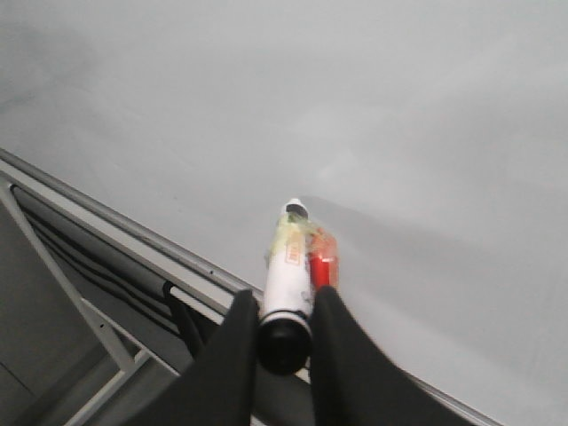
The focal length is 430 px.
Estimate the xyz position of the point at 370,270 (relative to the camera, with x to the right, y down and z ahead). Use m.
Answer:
(0.048, 0.039, 0.254)

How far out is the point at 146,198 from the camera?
1.279ft

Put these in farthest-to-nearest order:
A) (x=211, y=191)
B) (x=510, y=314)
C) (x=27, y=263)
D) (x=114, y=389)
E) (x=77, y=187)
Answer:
(x=114, y=389)
(x=27, y=263)
(x=77, y=187)
(x=211, y=191)
(x=510, y=314)

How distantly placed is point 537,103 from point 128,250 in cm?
45.8

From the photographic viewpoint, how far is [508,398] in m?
0.246

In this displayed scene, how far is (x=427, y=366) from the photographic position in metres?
0.277

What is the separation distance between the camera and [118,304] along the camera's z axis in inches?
27.94

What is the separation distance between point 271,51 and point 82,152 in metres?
0.289

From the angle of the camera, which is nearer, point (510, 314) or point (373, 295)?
point (510, 314)

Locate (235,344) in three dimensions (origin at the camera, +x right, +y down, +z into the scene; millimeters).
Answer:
(-10, 27, 85)

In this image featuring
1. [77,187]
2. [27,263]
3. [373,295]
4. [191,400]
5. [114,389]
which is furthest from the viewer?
[114,389]

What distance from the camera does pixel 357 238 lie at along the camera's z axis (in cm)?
24.4

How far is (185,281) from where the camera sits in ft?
1.478

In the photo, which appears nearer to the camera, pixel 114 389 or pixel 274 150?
pixel 274 150

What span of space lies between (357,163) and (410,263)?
62 mm

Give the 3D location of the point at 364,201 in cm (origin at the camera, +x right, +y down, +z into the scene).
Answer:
(3.9, -0.1, 22.3)

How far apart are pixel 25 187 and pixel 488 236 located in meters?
0.657

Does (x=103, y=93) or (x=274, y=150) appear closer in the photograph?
(x=274, y=150)

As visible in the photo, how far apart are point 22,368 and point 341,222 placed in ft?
3.720

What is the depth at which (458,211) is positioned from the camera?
192mm

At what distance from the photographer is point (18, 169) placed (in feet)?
2.098

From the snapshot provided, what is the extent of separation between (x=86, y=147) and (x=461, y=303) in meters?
0.347

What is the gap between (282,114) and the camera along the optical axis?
0.222 meters
